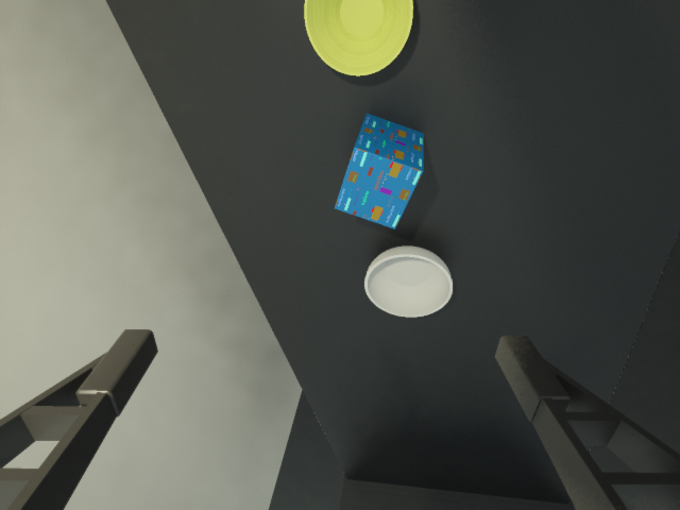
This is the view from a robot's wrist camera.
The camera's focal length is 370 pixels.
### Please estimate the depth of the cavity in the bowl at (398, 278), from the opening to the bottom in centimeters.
4.1

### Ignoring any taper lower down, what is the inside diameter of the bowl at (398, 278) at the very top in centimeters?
11.5

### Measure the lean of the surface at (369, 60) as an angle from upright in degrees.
42

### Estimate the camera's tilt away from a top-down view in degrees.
41

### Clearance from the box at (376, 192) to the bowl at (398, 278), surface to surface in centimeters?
7.8

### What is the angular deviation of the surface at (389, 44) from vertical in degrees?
42

